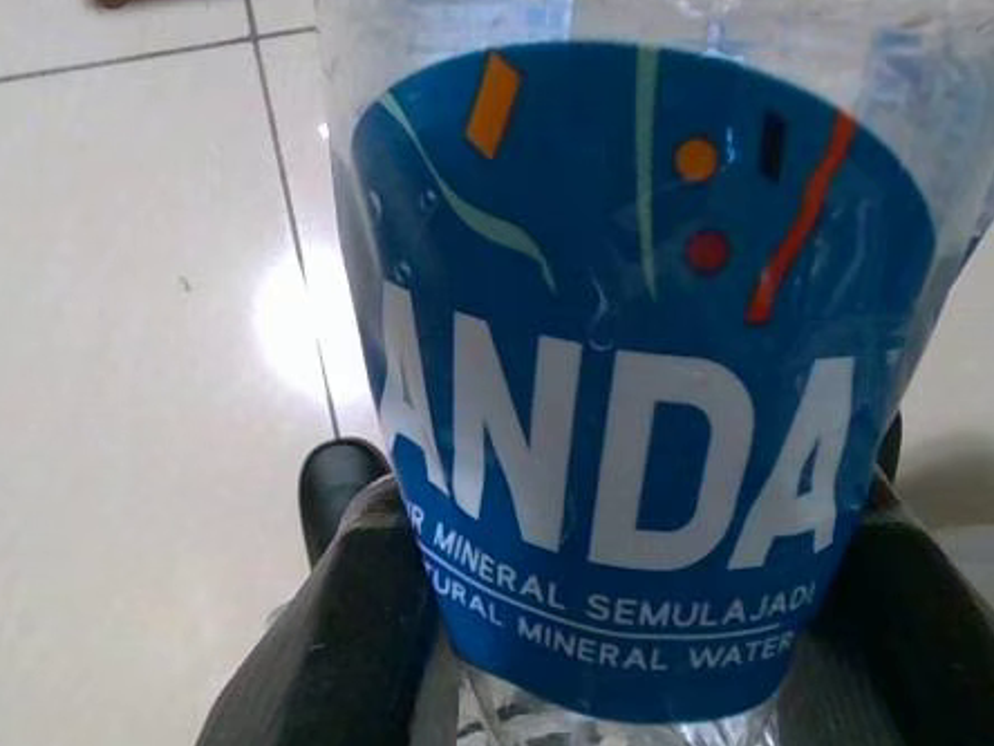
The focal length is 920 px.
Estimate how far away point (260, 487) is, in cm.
62.4
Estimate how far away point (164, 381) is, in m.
0.613
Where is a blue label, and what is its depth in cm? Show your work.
Position in the image: (630, 523)
Edge pixels: (360, 308), (877, 445)
Apparent span = sqrt((877 - 360)**2 + (445 - 308)**2) = 535 px
Real span ~ 3.8 cm
Depth = focal length * real span / apparent span = 920 * 3.8 / 535 = 6.5 cm
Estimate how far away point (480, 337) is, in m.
0.058
